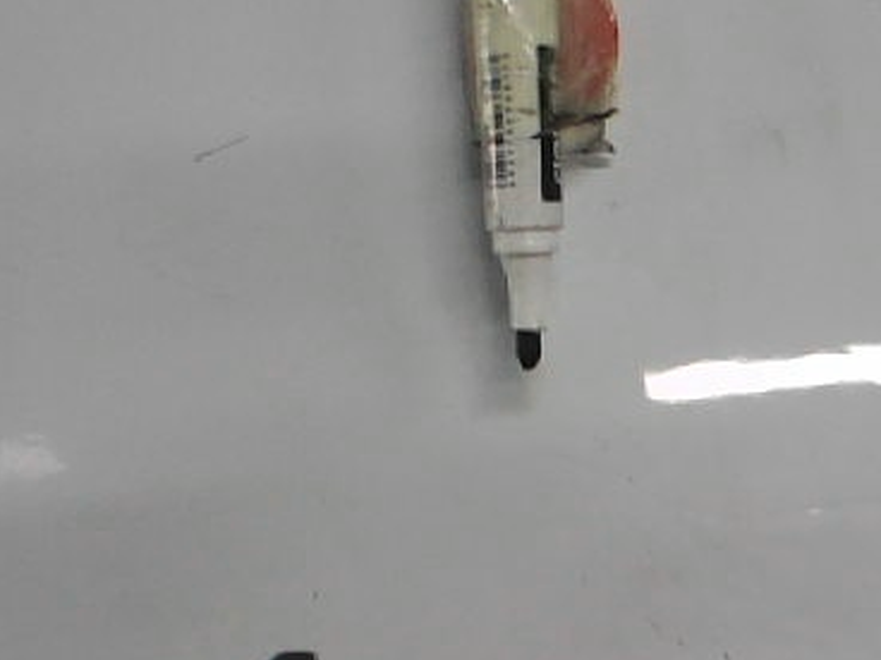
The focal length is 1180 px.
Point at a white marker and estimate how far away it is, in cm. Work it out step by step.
Position in the image: (513, 10)
Edge pixels: (476, 124), (550, 123)
Span in pixels = √((550 - 476)² + (124 - 123)²) = 74 px
Physical span ≈ 1.4 cm
Distance from the camera = focal length × physical span / span in pixels = 1180 × 1.4 / 74 = 22.3 cm
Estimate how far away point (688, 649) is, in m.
0.243
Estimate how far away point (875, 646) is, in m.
0.243
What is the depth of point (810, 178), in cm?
23.5
